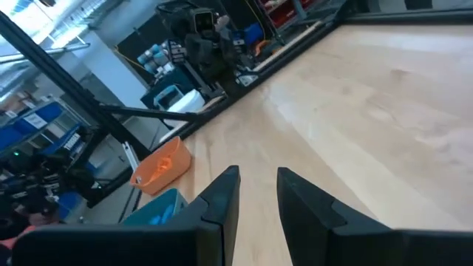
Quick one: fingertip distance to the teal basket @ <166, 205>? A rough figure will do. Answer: 0.35m
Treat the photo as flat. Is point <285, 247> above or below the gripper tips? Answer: below
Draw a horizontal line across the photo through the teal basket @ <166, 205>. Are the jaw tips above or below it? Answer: above
